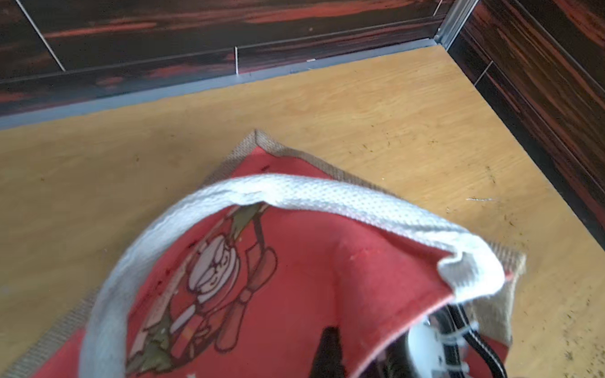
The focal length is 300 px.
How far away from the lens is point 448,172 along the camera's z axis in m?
0.50

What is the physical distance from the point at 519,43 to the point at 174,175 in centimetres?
65.2

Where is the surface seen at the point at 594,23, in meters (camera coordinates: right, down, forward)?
(0.473, -0.252, 0.421)

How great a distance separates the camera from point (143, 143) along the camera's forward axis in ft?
1.45

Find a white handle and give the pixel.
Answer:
(272, 189)

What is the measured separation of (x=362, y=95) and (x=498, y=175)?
0.926ft

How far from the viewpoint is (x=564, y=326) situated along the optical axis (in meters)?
0.41

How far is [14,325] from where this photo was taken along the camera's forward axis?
343 mm

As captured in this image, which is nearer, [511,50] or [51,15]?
[51,15]

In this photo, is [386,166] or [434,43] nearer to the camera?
[386,166]

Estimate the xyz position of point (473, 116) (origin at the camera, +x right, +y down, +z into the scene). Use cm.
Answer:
(34.4, -13.6, 56.4)

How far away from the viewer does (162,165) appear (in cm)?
43.3

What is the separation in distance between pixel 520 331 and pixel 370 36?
1.769 feet

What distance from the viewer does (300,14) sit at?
1.569ft

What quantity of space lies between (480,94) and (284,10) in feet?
1.41

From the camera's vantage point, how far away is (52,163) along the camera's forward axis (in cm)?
41.6

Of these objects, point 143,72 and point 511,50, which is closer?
point 143,72

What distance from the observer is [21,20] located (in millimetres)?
356
